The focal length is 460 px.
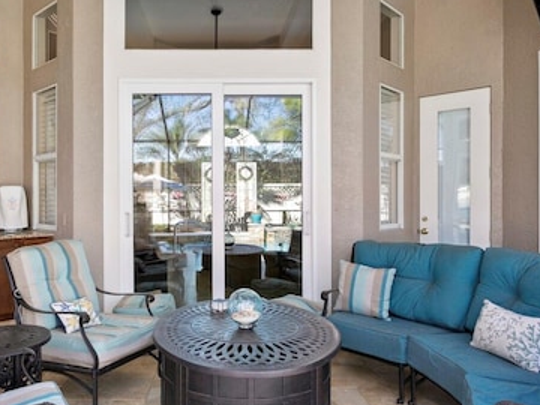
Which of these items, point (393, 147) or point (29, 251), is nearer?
point (29, 251)

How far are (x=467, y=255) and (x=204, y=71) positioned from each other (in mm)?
2739

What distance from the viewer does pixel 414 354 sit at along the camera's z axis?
3.00m

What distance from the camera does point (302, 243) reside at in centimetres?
447

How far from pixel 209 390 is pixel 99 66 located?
3314mm

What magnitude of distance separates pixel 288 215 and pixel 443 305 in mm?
1675

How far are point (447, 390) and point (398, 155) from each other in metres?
2.88

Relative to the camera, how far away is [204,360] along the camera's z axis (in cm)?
217

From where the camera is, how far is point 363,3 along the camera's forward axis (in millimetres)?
4440

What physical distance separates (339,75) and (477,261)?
2.10m

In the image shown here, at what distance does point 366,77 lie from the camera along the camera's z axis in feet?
14.8

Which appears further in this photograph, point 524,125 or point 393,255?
point 524,125

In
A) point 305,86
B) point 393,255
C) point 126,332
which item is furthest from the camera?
point 305,86

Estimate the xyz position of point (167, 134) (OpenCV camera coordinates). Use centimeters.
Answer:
(-101, -67, 436)

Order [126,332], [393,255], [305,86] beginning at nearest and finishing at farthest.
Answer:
[126,332] < [393,255] < [305,86]

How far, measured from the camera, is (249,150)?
444cm

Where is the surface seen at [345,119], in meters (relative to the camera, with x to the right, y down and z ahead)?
(0.71, -0.80, 4.44)

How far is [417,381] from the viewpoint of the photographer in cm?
340

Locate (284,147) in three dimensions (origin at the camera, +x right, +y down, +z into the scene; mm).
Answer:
(123, -534, 4461)

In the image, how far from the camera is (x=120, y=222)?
4.31m

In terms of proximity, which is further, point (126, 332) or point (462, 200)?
point (462, 200)

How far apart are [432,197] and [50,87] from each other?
4267mm

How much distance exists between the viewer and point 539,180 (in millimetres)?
4272
